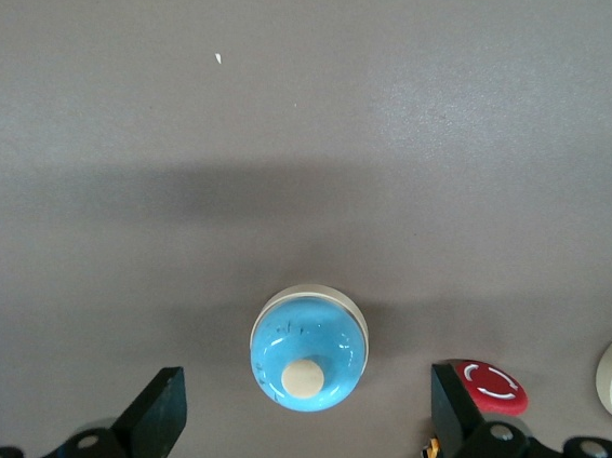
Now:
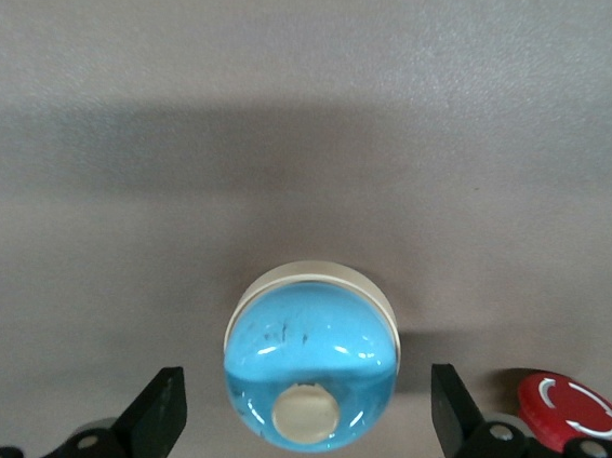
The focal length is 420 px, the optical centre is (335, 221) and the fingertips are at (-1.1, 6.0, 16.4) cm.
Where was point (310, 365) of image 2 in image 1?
[305, 348]
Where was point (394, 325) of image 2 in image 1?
[363, 328]
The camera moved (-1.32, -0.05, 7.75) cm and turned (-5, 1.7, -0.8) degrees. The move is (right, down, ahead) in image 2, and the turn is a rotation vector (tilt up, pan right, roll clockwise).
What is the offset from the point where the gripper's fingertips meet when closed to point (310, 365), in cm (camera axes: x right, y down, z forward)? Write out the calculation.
Match in image 1: (305, 348)
Lens distortion: small
With the camera's turn undone = (305, 348) rotated by (5, -1.7, 0.8) degrees = (292, 309)
Shift in y = 309 - 365 = -56 px
Pixels from centre = 309 - 221 = 88 px
Depth = (focal length * move down - pixels from centre * move ahead) / shift = (420 * (-0.05) - 88 * 7.75) / (-56) = (-21 - 682) / (-56) = -703 / (-56) = 12.6 cm
Right of the camera = (x - centre x) * depth / focal length = (310 - 335) * 12.6 / 420 = -0.8 cm
Down from the camera = (y - centre y) * depth / focal length = (365 - 221) * 12.6 / 420 = 4.3 cm
From the fingertips = (right, down, depth) - fingertips = (-0.8, 4.3, 12.6) - (-1.1, 6.0, 16.4) = (0.3, -1.7, -3.8) cm
Between the fingers? no
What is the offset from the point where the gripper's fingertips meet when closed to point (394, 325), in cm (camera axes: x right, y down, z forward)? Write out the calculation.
Match in image 1: (363, 328)
Lens distortion: small
With the camera's turn undone = (363, 328) rotated by (5, -1.7, 0.8) degrees = (349, 290)
Shift in x = 349 - 394 = -45 px
Pixels from centre = 349 - 335 = 14 px
Depth = (focal length * move right - pixels from centre * move ahead) / shift = (420 * (-1.32) - 14 * 7.75) / (-45) = (-554.4 - 108.5) / (-45) = -662.9 / (-45) = 14.7 cm
Right of the camera = (x - centre x) * depth / focal length = (394 - 335) * 14.7 / 420 = 2.1 cm
Down from the camera = (y - centre y) * depth / focal length = (325 - 221) * 14.7 / 420 = 3.6 cm
From the fingertips = (right, down, depth) - fingertips = (2.1, 3.6, 14.7) - (-1.1, 6.0, 16.4) = (3.2, -2.4, -1.7) cm
Between the fingers? no
